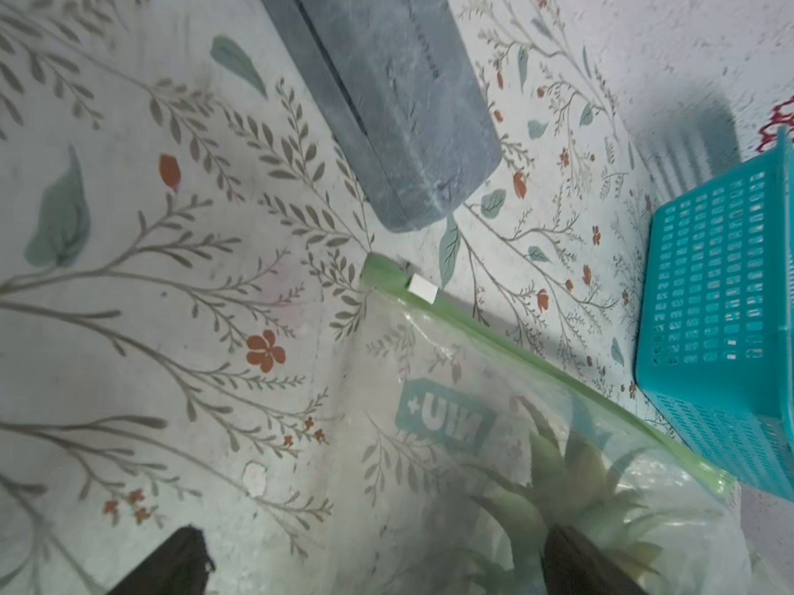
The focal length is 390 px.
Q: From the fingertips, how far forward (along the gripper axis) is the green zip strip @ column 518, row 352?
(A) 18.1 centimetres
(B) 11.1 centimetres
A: B
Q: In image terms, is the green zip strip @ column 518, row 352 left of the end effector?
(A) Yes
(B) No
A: B
